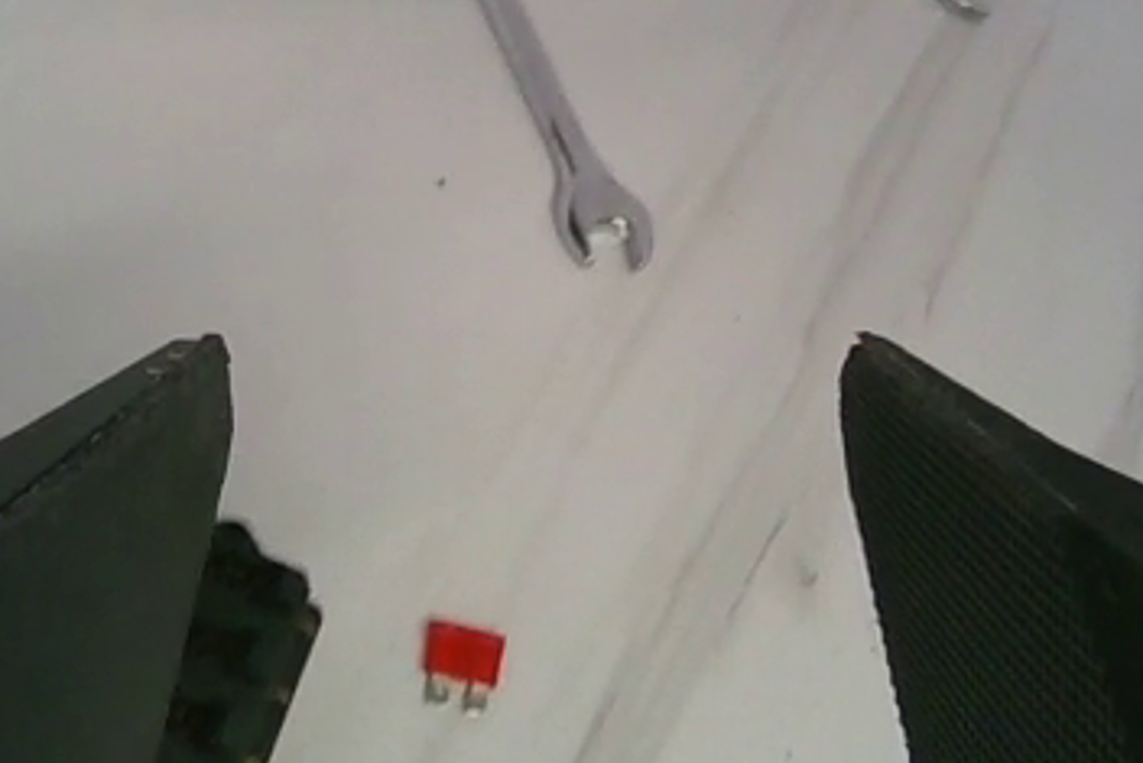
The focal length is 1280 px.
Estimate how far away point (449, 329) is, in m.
0.35
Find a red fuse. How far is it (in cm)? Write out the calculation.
Pixel: (462, 654)
Endpoints: (423, 658), (500, 673)
Span in the image = sqrt((500 - 423)^2 + (673 - 658)^2) = 78 px
Actual span ≈ 1.9 cm
Depth = focal length * actual span / span in the image = 1280 * 1.9 / 78 = 31.2 cm
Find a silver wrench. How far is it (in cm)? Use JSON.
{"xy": [592, 206], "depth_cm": 39.1}
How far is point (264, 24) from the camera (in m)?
0.38
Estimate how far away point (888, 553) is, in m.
0.13
